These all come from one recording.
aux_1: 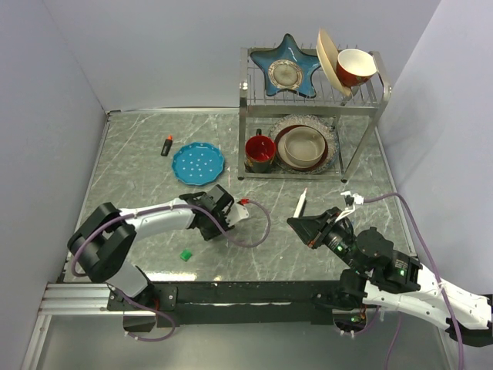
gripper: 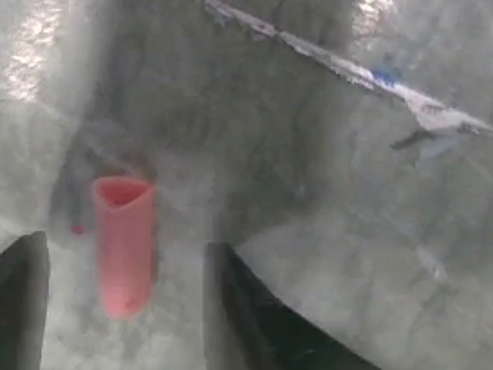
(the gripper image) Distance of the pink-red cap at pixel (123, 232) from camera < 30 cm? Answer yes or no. yes
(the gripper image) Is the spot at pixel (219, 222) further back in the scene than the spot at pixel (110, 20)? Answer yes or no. yes
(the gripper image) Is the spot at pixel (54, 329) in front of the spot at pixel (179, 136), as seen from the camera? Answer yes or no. no
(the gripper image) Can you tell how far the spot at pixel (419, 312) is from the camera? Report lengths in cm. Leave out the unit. 16.5
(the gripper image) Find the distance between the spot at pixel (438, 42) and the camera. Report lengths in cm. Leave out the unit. 13.1
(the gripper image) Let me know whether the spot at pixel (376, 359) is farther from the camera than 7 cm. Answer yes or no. yes
